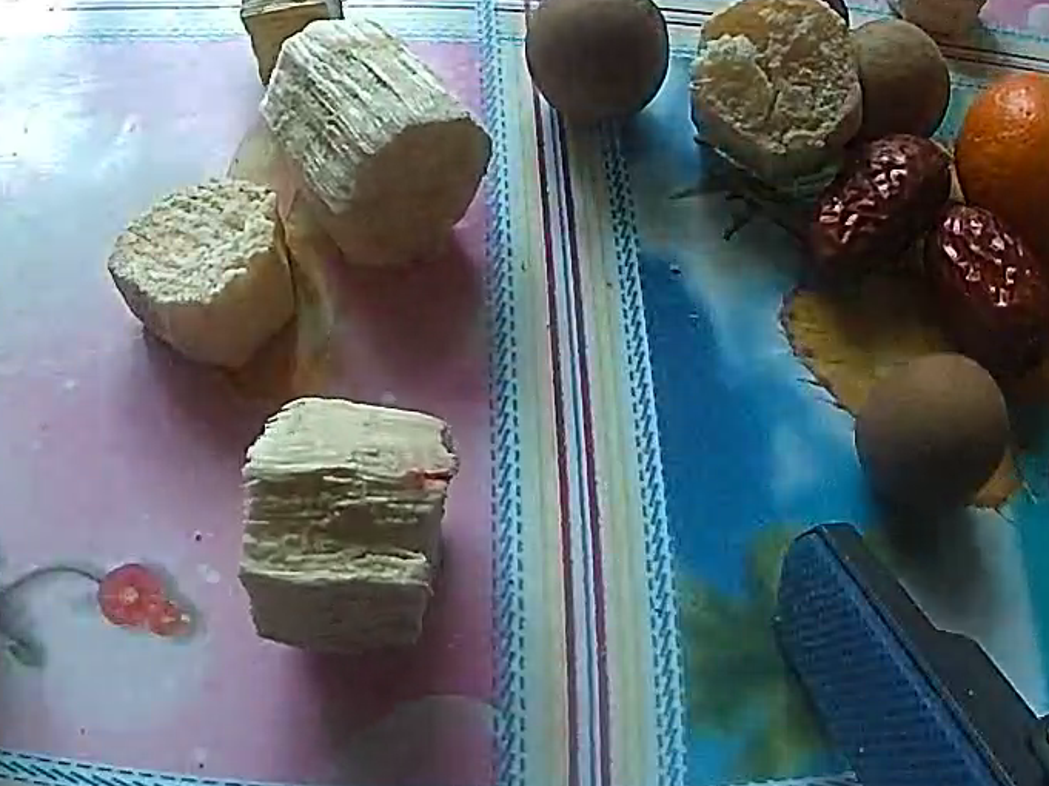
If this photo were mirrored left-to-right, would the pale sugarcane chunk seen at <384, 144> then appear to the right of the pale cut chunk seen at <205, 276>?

no

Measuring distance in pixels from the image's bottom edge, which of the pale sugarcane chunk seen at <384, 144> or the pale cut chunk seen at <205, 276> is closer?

the pale cut chunk

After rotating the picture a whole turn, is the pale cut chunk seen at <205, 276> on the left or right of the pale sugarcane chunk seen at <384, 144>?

left

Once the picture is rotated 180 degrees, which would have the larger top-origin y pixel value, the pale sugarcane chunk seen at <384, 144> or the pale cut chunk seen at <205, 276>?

the pale sugarcane chunk

